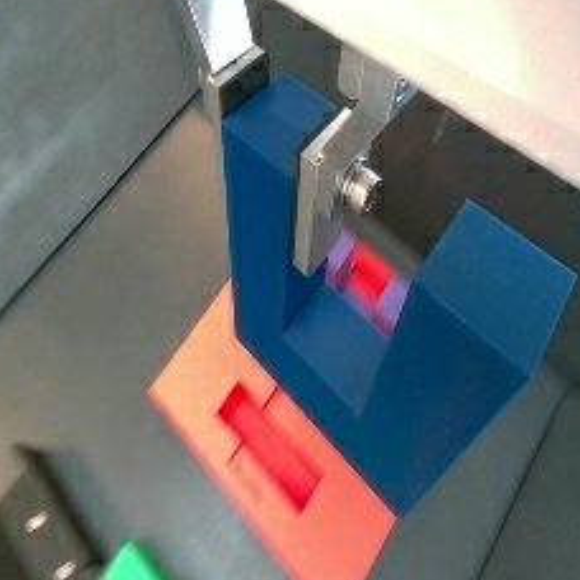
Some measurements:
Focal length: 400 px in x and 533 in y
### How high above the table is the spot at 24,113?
about 3.3 inches

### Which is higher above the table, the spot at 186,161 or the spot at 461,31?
the spot at 461,31

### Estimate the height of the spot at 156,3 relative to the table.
about 2.9 inches

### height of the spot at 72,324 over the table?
about 0.0 inches

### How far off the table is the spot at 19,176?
about 2.3 inches

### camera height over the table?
about 17.0 inches

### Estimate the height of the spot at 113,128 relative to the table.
about 1.4 inches

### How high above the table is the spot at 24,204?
about 1.7 inches

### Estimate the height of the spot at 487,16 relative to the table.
about 15.3 inches

